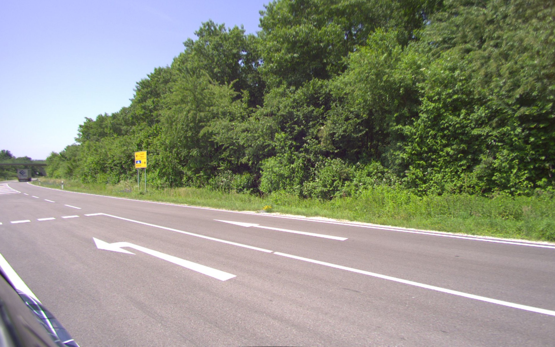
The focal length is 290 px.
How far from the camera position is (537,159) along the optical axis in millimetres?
9784

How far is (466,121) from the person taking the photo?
10.6 meters

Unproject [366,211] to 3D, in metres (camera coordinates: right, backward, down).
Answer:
(3.64, -11.21, 1.49)

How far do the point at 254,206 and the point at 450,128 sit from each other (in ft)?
27.8

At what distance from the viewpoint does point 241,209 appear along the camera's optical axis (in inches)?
507

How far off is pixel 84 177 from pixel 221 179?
39.2 metres

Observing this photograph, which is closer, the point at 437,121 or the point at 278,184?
the point at 437,121

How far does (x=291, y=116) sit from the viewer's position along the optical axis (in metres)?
16.9

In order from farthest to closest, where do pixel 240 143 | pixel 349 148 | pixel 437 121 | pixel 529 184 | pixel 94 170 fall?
1. pixel 94 170
2. pixel 240 143
3. pixel 349 148
4. pixel 437 121
5. pixel 529 184

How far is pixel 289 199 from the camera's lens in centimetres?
1406

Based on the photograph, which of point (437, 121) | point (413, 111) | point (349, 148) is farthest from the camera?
point (349, 148)

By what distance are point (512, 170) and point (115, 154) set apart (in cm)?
3770

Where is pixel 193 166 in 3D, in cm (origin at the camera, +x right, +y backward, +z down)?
(-642, -2334, -45)

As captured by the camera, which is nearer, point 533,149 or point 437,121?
point 533,149

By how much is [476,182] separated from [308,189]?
7652 millimetres

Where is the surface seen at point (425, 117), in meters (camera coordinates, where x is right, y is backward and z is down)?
(6.05, -11.48, -2.14)

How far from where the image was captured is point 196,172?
25061 mm

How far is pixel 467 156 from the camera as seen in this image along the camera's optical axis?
11.2 metres

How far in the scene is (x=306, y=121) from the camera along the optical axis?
16860 mm

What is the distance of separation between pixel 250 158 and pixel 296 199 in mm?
7837

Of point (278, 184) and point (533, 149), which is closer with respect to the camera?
point (533, 149)

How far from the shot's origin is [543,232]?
686cm

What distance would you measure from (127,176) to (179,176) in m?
12.7
